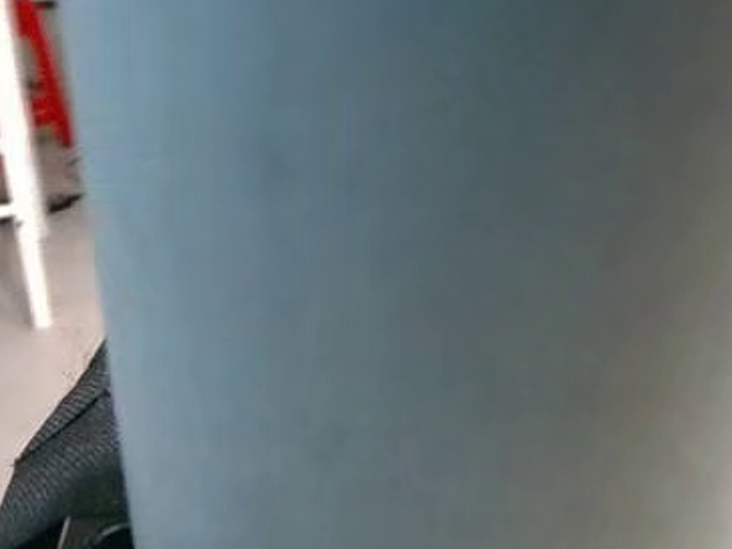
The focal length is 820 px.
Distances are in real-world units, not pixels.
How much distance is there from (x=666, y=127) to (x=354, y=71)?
0.016m

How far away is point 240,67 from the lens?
43 millimetres

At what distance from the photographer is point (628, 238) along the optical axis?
4.6 centimetres

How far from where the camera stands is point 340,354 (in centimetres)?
5.0

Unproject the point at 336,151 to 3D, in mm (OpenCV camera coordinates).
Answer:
(-2, -7, 44)

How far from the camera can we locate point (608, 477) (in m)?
0.054

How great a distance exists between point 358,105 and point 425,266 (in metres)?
0.010

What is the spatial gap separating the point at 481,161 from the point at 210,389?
2.5cm

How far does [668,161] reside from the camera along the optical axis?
44mm

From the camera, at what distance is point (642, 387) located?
0.051 metres

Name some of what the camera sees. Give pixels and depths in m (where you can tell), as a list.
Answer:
- leg (489, 173): 0.043 m
- white stool (23, 177)

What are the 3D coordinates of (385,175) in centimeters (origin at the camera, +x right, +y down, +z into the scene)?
(0.1, -0.5, 4.4)

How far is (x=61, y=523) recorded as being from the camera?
0.065 m

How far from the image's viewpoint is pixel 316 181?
4.5 centimetres
